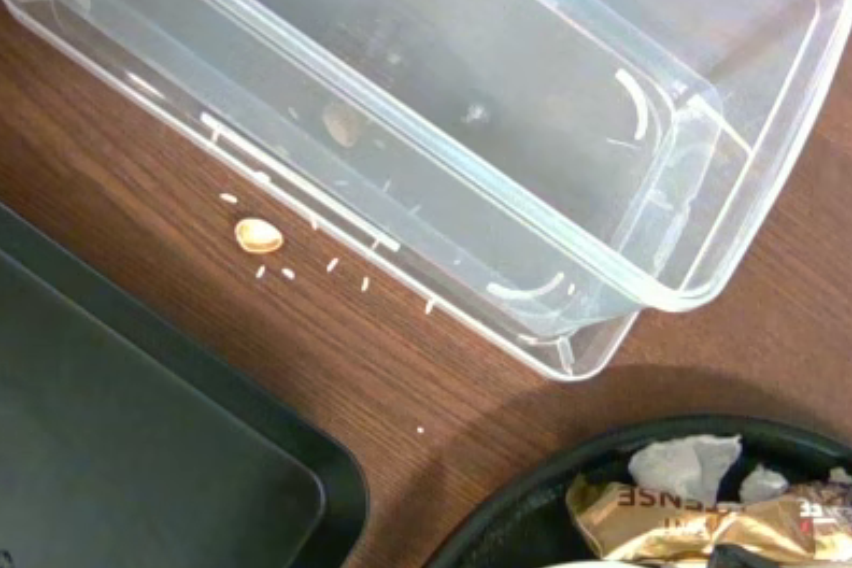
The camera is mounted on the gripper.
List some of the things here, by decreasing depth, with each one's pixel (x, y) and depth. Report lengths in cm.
- crumpled white tissue: [762, 483], 31.4 cm
- crumpled white tissue: [687, 467], 31.0 cm
- beige food scrap: [254, 235], 30.7 cm

